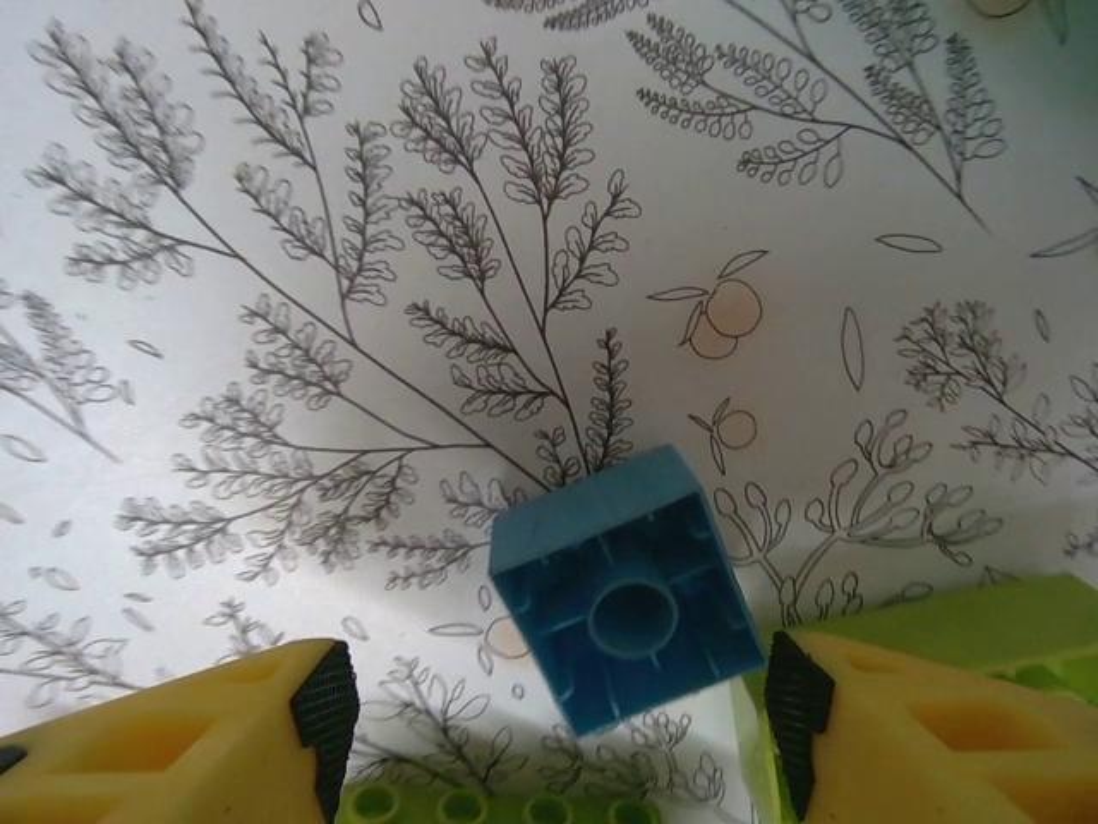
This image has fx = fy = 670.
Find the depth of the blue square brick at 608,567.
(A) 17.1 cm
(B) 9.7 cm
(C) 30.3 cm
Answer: (B)
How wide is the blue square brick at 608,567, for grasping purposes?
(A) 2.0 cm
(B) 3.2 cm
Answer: (B)
